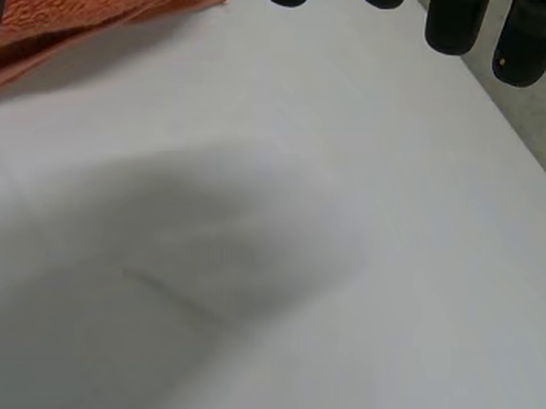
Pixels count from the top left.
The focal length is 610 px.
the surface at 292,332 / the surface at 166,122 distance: 4.3 in
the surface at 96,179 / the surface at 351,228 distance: 5.7 in
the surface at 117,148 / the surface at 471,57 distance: 19.6 in
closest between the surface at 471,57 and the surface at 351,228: the surface at 351,228
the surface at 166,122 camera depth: 10.9 in
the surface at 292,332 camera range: 10.0 in
